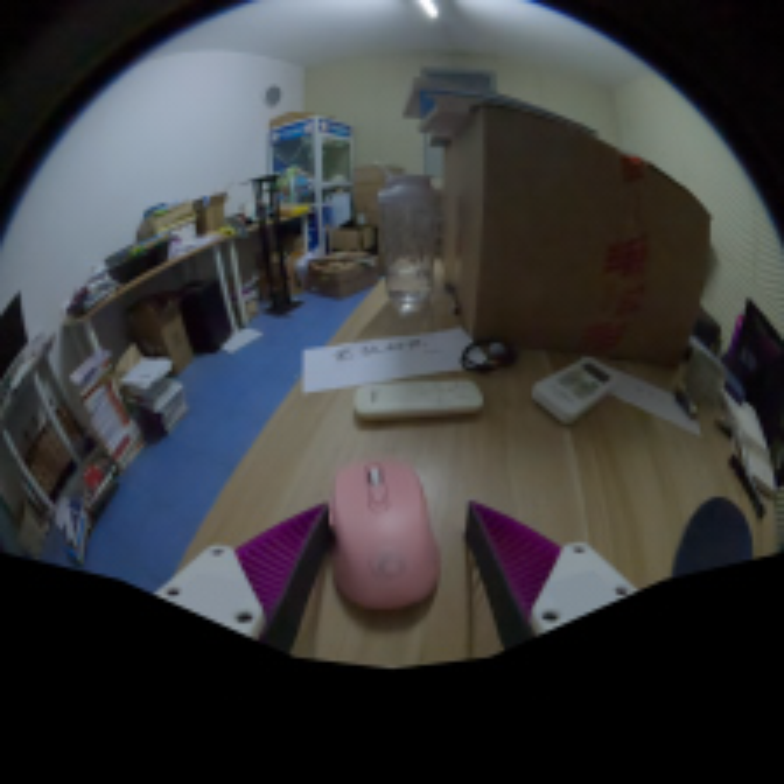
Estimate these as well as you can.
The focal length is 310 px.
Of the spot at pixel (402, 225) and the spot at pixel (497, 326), the spot at pixel (497, 326) is lower.
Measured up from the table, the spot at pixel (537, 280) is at 0.099 metres.
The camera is 0.196 metres above the table.
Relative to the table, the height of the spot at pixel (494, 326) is 0.029 metres.
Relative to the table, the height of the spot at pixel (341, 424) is 0.000 metres.
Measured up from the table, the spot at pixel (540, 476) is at 0.000 metres.
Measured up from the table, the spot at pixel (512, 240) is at 0.144 metres.
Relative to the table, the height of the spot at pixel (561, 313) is 0.059 metres.
